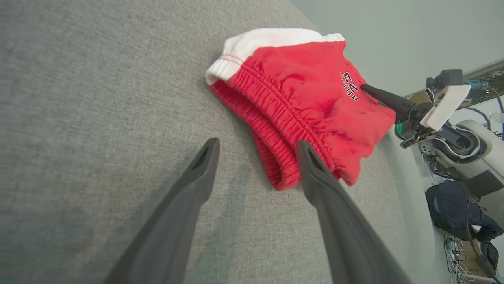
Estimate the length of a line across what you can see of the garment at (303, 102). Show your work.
True size ≈ 13.4 cm
Edge pixels: (256, 29), (355, 182)
Size in pixels = √((355 - 256)² + (182 - 29)²) = 182 px
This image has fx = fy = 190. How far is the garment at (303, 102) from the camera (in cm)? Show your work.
Depth = focal length · true size / size in pixels = 190 · 13.4 / 182 = 14.0 cm
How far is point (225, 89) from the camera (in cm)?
12.7
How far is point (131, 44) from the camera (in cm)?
9.9
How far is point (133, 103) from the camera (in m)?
0.09
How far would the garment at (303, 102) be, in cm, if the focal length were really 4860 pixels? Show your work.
Depth = focal length · true size / size in pixels = 4860 · 13.4 / 182 = 357.8 cm
